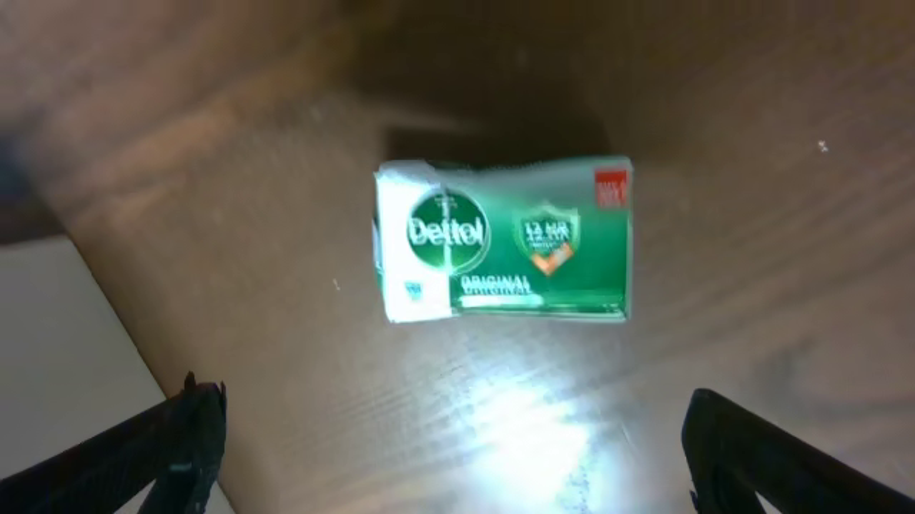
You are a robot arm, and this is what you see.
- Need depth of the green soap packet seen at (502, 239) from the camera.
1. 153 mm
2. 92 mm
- 1
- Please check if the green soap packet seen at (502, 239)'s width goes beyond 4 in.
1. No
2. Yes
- 1
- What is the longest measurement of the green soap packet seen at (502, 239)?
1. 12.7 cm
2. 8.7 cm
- 2
